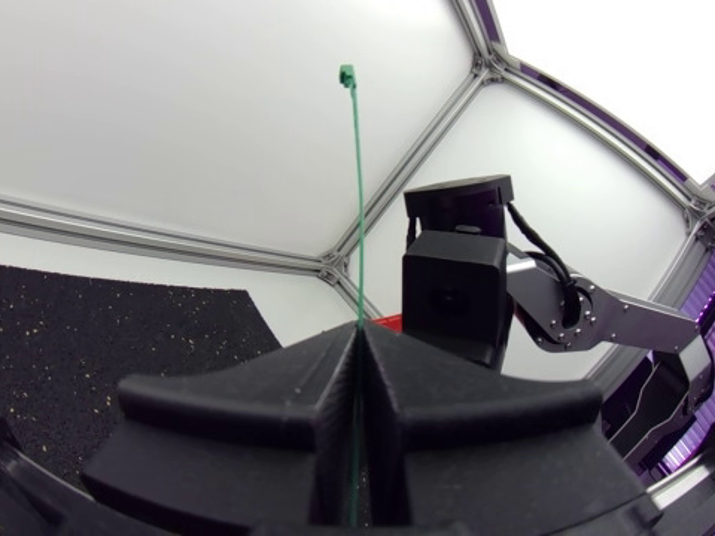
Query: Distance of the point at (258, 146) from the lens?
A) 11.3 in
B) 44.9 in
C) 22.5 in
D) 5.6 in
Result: C
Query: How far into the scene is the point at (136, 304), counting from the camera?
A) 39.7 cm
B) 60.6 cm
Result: A
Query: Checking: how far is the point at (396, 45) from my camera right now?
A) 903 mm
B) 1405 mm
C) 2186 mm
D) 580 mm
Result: D
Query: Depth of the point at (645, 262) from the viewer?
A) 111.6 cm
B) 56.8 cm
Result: B
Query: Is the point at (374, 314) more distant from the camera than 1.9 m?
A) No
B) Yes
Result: A
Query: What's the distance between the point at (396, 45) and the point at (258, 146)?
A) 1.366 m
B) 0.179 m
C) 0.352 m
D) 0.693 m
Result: C
